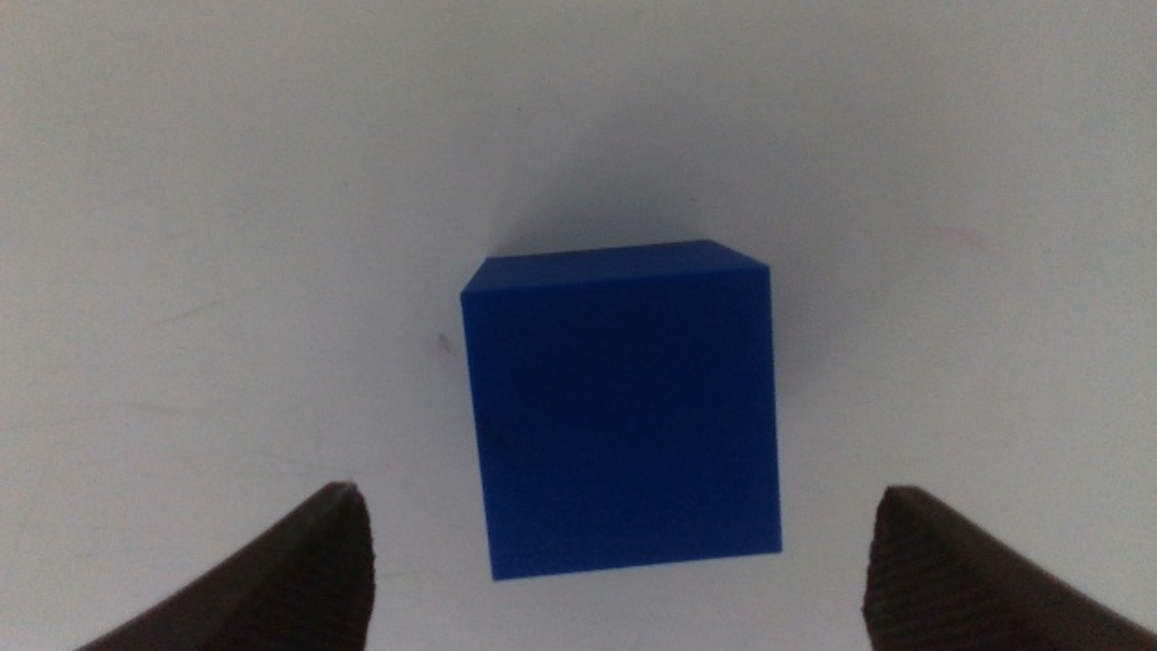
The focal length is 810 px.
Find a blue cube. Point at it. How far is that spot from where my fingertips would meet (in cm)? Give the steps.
Where the fingertips would meet: at (616, 550), depth ≈ 11.9 cm
Blue cube: at (620, 333), depth ≈ 13.0 cm
Ahead = object depth − fingertip depth = 13.0 − 11.9 = 1.1 cm
Right of the fingertips ≈ 0.1 cm
Down from the fingertips ≈ -3.1 cm
Straight-line distance = √(ahead² + right² + down²) = √(1.1² + 0.1² + (-3.1)²) = 3.3 cm
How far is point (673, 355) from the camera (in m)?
0.131
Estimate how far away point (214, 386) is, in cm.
18.0
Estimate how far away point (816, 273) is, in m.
0.181
